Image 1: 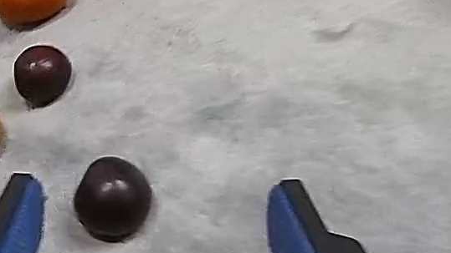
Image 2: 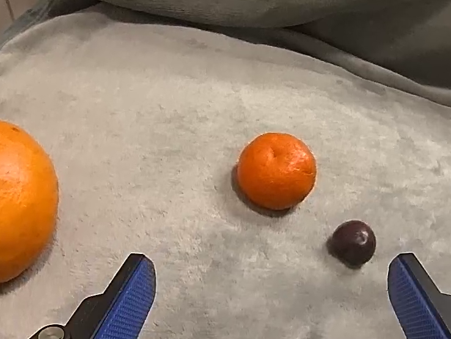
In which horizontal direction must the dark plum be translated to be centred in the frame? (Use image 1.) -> right
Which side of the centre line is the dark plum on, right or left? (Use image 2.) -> right
